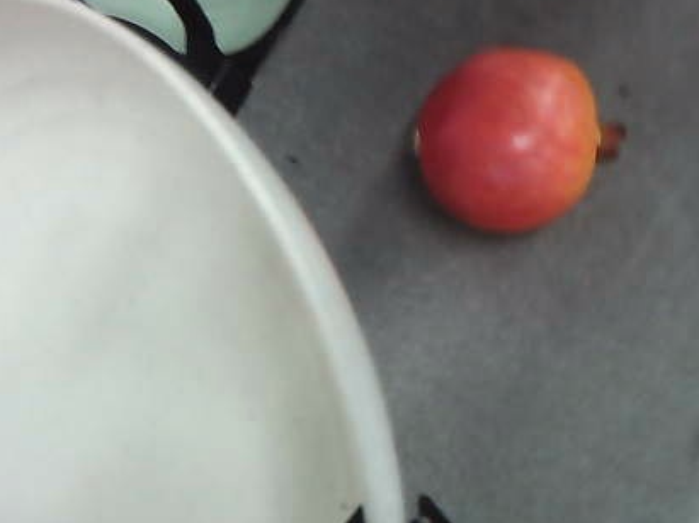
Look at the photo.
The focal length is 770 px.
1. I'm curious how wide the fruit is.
Somewhere near 0.078 m.
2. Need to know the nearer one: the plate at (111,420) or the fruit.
The plate, I think.
